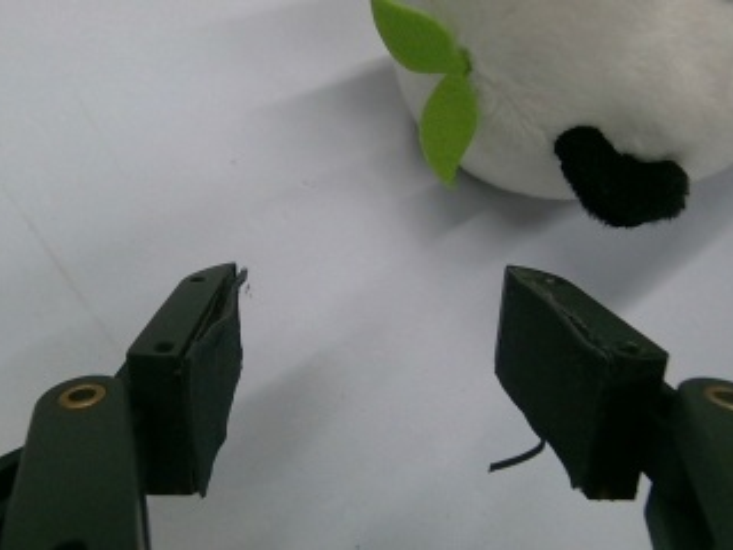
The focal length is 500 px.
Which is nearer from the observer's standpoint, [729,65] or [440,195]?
[729,65]

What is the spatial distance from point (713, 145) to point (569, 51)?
0.159 ft

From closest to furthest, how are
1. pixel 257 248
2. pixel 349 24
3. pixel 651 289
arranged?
pixel 257 248
pixel 651 289
pixel 349 24

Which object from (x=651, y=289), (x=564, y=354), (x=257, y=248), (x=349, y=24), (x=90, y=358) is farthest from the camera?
(x=349, y=24)

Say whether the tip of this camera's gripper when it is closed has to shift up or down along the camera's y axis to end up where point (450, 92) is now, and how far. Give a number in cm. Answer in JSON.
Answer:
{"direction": "up", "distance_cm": 6.2}

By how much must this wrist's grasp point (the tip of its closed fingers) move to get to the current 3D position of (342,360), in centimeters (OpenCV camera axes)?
(-0.8, 1.7, 3.0)

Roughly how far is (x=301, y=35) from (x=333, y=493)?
19.3 cm

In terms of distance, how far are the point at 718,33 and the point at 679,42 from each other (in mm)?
10

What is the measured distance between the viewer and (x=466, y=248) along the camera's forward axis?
6.96 inches

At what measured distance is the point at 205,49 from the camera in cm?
20.5

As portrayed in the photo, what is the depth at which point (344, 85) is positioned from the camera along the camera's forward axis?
21.0 cm

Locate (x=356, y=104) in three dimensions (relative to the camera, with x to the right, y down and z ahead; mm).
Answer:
(-5, -71, 206)

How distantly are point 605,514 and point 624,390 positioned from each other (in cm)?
8.6

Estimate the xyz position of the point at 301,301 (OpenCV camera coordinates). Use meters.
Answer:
(-0.020, 0.008, 0.151)

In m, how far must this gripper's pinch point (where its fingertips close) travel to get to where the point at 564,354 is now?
0.045

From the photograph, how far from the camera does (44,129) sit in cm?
16.5

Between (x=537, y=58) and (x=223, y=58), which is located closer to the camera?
(x=537, y=58)

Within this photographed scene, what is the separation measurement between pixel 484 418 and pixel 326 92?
14.1 centimetres

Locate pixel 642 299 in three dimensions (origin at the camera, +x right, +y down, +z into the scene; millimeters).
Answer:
(97, 8, 182)

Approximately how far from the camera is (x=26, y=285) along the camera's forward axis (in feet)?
0.440

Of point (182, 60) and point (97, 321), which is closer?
point (97, 321)

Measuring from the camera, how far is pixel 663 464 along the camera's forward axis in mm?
69

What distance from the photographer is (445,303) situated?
0.162 metres

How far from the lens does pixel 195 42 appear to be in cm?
20.6

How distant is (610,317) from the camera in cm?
8.3

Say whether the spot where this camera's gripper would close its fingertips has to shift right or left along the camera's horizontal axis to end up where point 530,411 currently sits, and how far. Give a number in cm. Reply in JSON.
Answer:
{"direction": "right", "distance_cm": 2.8}

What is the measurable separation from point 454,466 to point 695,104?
0.372 ft
